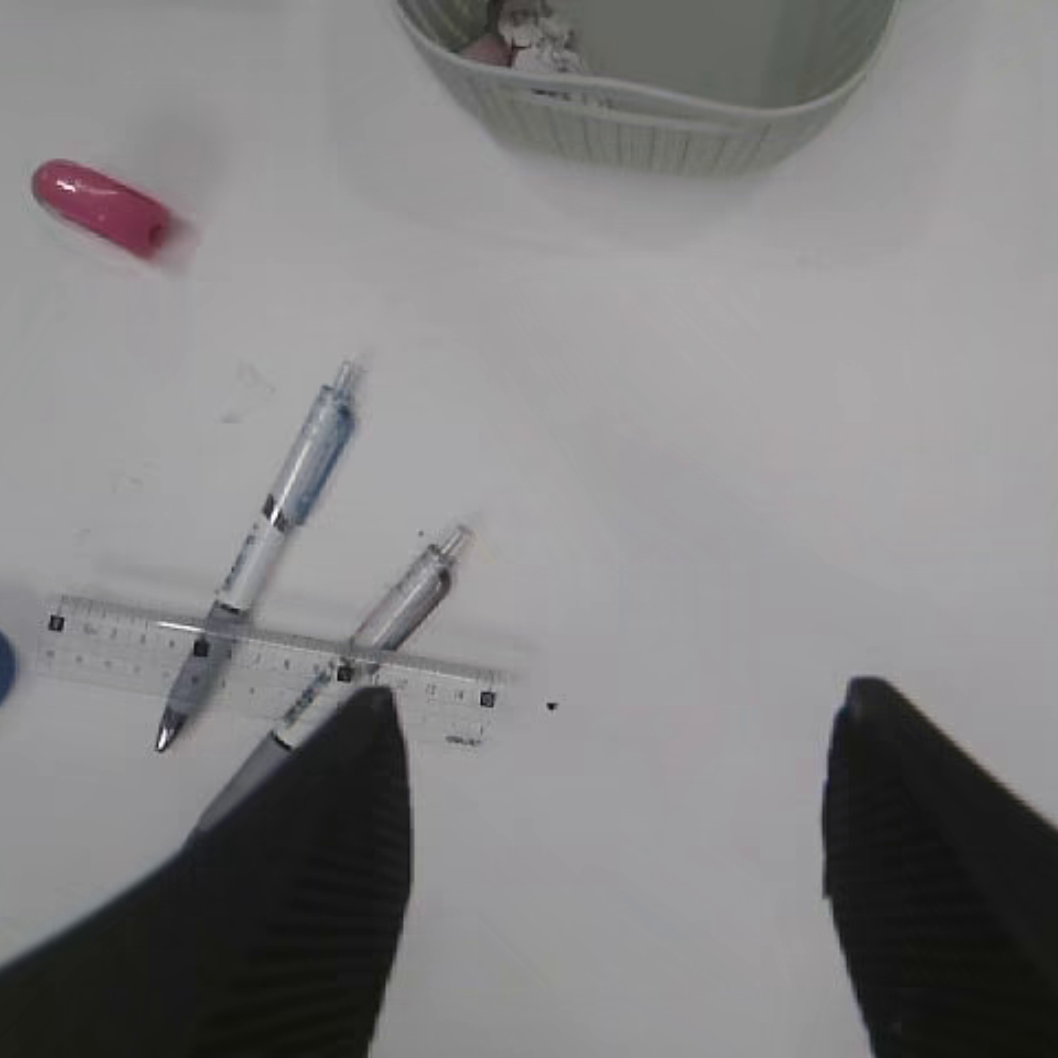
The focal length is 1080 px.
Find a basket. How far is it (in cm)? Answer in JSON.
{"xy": [660, 109], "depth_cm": 31.2}
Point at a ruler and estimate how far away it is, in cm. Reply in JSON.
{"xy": [106, 644], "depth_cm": 37.6}
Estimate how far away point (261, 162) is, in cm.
39.7
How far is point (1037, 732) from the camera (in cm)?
38.7
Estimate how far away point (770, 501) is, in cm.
39.1
